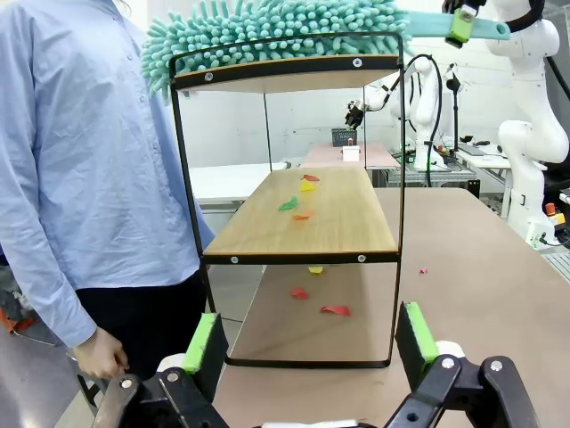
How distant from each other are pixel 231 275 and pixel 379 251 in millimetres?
2002

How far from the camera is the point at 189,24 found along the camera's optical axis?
0.253 m

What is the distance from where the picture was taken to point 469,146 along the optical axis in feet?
7.534

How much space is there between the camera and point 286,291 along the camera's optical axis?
0.537m

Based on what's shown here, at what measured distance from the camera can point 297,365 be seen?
1.224 ft

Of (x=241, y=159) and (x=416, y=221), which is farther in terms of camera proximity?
(x=241, y=159)

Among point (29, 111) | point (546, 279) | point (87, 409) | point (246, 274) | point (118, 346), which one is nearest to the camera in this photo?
point (29, 111)

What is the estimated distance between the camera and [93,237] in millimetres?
415

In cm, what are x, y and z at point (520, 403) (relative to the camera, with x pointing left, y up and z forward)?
(-6.5, -4.9, 6.6)

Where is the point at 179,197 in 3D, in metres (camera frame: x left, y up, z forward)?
(0.208, 0.061, 0.569)

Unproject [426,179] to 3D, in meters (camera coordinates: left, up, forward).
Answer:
(-0.821, 0.311, 1.833)

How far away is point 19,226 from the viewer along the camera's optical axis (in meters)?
0.305

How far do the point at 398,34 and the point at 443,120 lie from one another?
7.893 feet

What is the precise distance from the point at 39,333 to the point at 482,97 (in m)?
4.587

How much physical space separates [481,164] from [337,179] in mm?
1757

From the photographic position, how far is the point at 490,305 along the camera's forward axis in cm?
43.6

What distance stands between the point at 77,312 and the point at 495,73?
3.999 m

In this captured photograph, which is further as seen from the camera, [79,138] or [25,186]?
[79,138]

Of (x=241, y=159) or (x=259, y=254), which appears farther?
(x=241, y=159)

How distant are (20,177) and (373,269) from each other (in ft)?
1.930

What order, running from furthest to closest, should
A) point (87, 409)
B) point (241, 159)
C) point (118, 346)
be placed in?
point (241, 159) > point (87, 409) > point (118, 346)

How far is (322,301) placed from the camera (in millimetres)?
498

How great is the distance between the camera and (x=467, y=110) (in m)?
2.998
